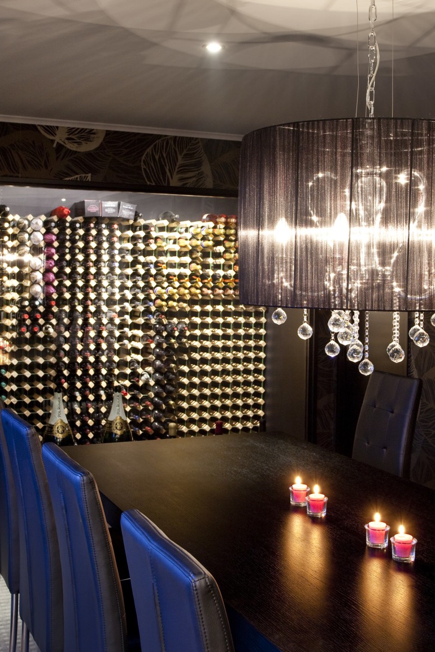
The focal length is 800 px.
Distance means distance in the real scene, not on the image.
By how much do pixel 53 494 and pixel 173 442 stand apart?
1666 millimetres

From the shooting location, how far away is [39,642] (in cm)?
249

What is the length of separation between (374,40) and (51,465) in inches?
85.8

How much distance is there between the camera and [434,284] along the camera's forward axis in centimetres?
216

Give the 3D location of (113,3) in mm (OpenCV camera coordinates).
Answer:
(-385, -1193, 2893)

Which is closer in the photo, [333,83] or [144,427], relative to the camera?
[333,83]

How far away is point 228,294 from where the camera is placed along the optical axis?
573 centimetres

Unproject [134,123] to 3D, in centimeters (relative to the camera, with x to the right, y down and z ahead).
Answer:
(-55, -133, 520)

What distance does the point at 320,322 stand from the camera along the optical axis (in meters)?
6.21

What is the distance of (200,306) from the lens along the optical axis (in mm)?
5592

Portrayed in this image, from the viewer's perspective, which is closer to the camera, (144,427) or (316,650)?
(316,650)

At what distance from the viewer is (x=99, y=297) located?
17.5 feet

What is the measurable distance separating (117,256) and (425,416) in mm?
2302

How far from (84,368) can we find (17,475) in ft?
8.76

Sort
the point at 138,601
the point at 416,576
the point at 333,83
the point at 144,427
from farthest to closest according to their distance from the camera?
the point at 144,427
the point at 333,83
the point at 416,576
the point at 138,601

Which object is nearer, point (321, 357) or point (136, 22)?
point (136, 22)

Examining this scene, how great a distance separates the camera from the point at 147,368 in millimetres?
5527

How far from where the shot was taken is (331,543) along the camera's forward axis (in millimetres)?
2343

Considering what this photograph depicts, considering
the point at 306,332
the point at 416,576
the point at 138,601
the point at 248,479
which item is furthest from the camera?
the point at 248,479

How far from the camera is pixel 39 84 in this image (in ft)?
13.6

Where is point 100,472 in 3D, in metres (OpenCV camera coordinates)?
(-0.47, 0.58, 3.19)

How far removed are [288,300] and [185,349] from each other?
336 cm

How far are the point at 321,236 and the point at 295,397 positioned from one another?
4.05 metres
